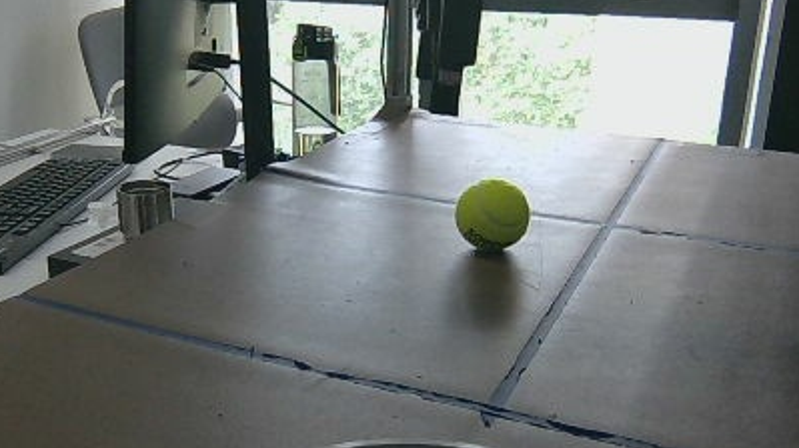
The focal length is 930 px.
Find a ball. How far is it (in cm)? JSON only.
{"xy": [493, 215], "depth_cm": 83.3}
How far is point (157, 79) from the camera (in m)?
1.048
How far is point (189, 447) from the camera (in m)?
0.551
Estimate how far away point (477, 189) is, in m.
0.845
